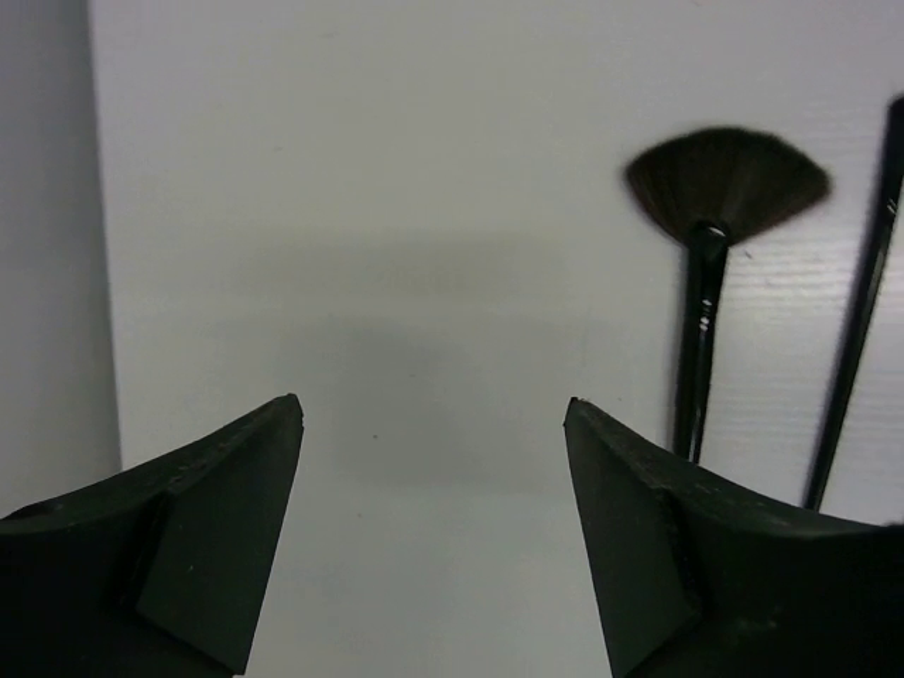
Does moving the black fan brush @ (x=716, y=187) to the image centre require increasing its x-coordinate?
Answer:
no
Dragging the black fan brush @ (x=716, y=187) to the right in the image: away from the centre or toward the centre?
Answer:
away from the centre
